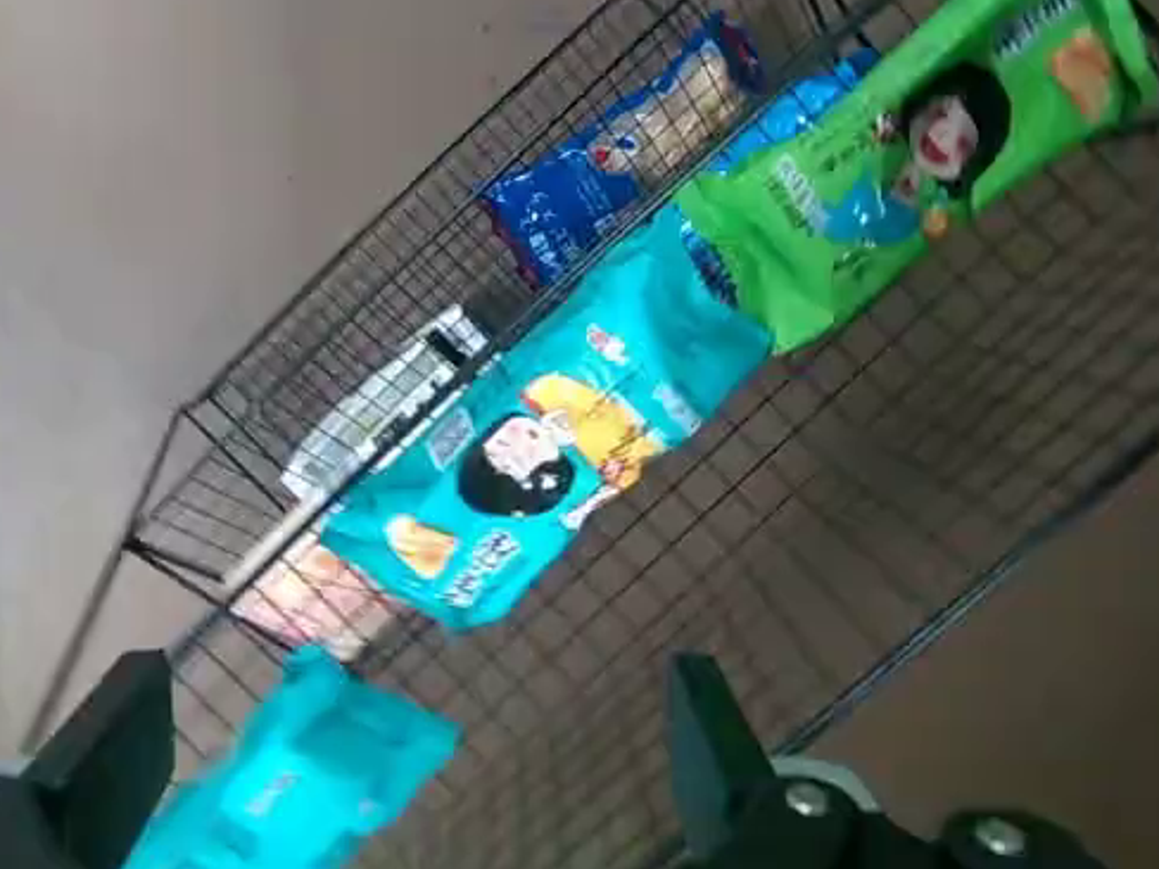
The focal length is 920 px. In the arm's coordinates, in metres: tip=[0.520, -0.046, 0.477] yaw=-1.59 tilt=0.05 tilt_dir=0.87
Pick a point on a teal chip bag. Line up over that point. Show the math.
Teal chip bag: pixel (545, 449)
Where the gripper would land: (456, 527)
Gap right in the image ≈ 0.024 m
Gap up in the image ≈ 0.020 m
Image right, in the arm's axes = (cos(yaw), sin(yaw)) = (cos(-1.59), sin(-1.59)) = (-0.019, -1.000)
Image up, in the arm's axes = (-sin(yaw), cos(yaw)) = (1.000, -0.019)
Move = gap right * image right + gap up * image up = 0.024 * (-0.019, -1.000) + 0.020 * (1.000, -0.019) = (0.020, -0.024) m
New position = tip + move = (0.520, -0.046) + (0.020, -0.024) = (0.540, -0.070) m
Distance to move = sqrt(0.020^2 + (-0.024)^2) = 0.031 m
Lined up before the move (within 0.02 m)? 0.031 >= 0.02, so no
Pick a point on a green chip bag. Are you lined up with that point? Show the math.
Green chip bag: pixel (925, 127)
Where the gripper would land: (456, 527)
Gap right in the image ≈ 0.115 m
Gap up in the image ≈ 0.101 m
Image right, in the arm's axes = (cos(yaw), sin(yaw)) = (cos(-1.59), sin(-1.59)) = (-0.019, -1.000)
Image up, in the arm's axes = (-sin(yaw), cos(yaw)) = (1.000, -0.019)
Move = gap right * image right + gap up * image up = 0.115 * (-0.019, -1.000) + 0.101 * (1.000, -0.019) = (0.099, -0.117) m
New position = tip + move = (0.520, -0.046) + (0.099, -0.117) = (0.619, -0.163) m
Distance to move = sqrt(0.099^2 + (-0.117)^2) = 0.153 m
Lined up (within 0.02 m)? 0.153 >= 0.02, so no
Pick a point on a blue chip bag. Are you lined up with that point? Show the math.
Blue chip bag: pixel (628, 165)
Where the gripper would land: (456, 527)
Gap right in the image ≈ 0.084 m
Gap up in the image ≈ 0.128 m
Image right, in the arm's axes = (cos(yaw), sin(yaw)) = (cos(-1.59), sin(-1.59)) = (-0.019, -1.000)
Image up, in the arm's axes = (-sin(yaw), cos(yaw)) = (1.000, -0.019)
Move = gap right * image right + gap up * image up = 0.084 * (-0.019, -1.000) + 0.128 * (1.000, -0.019) = (0.126, -0.086) m
New position = tip + move = (0.520, -0.046) + (0.126, -0.086) = (0.646, -0.132) m
Distance to move = sqrt(0.126^2 + (-0.086)^2) = 0.153 m
Lined up (within 0.02 m)? 0.153 >= 0.02, so no
